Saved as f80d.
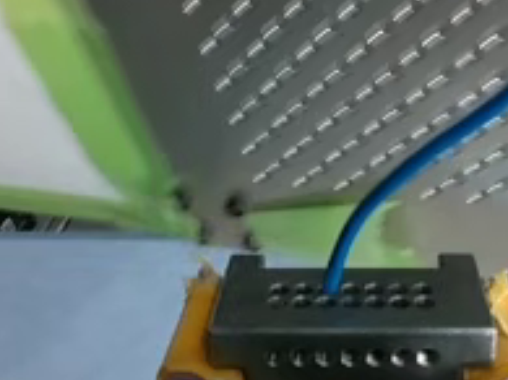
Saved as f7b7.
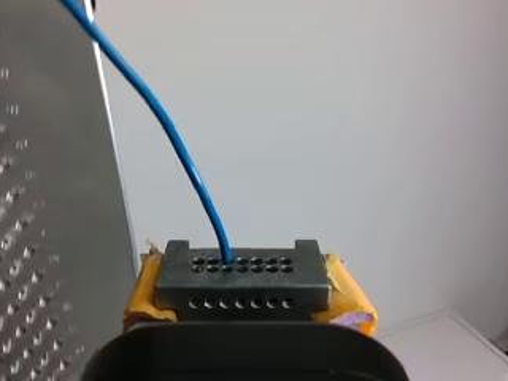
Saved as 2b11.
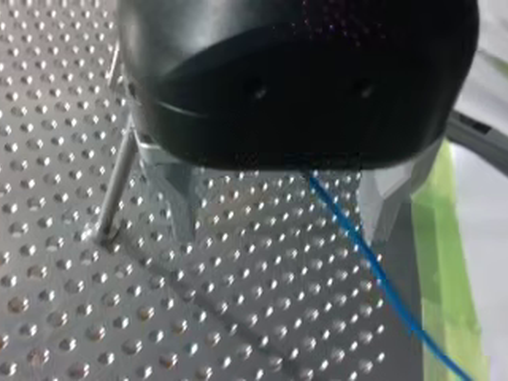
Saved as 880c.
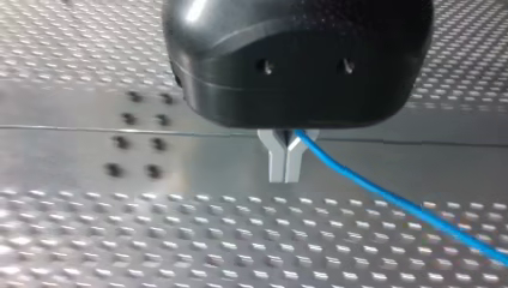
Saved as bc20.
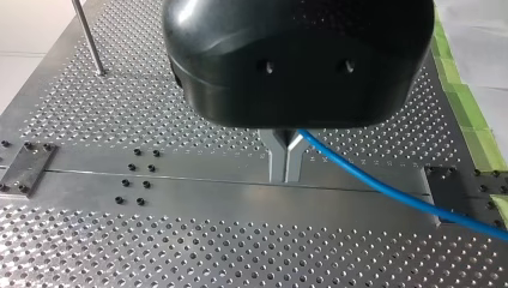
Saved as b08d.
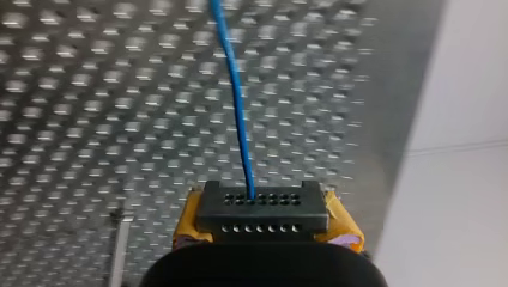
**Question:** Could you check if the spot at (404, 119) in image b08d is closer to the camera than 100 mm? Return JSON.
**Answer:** {"value": false}

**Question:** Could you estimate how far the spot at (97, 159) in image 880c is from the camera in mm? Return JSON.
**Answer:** {"value_mm": 295}

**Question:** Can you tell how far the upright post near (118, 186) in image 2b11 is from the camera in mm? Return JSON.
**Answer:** {"value_mm": 252}

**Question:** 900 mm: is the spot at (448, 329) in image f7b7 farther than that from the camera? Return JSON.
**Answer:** {"value": true}

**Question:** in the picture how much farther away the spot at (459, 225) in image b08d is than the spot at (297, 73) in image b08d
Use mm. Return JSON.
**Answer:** {"value_mm": 518}

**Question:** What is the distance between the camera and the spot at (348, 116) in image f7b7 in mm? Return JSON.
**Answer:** {"value_mm": 1132}

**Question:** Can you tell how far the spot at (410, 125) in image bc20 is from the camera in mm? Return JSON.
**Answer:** {"value_mm": 629}

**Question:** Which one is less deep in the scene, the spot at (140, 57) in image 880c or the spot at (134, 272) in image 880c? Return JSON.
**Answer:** {"value": "spot at (134, 272) in image 880c"}

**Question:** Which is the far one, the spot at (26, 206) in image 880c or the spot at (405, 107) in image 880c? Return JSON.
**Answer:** {"value": "spot at (405, 107) in image 880c"}

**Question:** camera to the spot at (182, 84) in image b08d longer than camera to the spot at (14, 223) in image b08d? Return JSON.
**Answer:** {"value": false}

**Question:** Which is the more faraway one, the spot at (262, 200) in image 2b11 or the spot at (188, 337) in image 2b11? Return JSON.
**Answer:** {"value": "spot at (262, 200) in image 2b11"}

